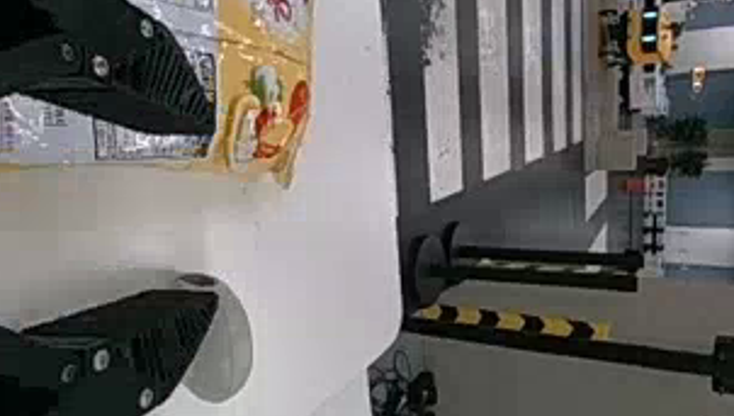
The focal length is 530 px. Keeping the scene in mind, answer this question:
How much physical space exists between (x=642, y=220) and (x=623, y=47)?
24.424 ft

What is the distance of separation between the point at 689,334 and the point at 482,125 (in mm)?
1532

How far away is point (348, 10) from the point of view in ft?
1.640

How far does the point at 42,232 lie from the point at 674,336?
222.0 cm

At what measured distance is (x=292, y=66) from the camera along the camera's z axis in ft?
1.093

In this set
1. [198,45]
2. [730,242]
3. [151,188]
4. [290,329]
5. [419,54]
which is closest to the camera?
[198,45]

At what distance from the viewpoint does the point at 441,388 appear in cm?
240.8

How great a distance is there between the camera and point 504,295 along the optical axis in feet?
8.402

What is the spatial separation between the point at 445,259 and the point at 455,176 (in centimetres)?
43.3

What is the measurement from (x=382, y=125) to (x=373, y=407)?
169.7 centimetres

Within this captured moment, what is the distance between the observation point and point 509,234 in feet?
11.635

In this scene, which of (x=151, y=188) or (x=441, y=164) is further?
(x=441, y=164)

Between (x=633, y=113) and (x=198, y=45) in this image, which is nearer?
(x=198, y=45)

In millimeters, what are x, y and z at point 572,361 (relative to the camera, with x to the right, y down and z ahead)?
(827, 617, 2086)

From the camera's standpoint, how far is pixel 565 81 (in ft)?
15.995

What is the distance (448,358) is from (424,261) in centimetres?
46.3

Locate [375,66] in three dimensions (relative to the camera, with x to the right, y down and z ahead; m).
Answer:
(0.009, -0.145, 0.542)

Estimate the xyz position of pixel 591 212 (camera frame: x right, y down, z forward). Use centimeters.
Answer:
(288.8, 6.2, 665.6)

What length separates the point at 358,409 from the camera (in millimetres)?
594

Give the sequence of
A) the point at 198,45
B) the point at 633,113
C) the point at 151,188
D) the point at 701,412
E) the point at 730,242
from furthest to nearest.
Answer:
1. the point at 730,242
2. the point at 633,113
3. the point at 701,412
4. the point at 151,188
5. the point at 198,45

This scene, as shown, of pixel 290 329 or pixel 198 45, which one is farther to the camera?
pixel 290 329

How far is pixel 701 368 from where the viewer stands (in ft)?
3.769

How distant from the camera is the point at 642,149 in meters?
7.131
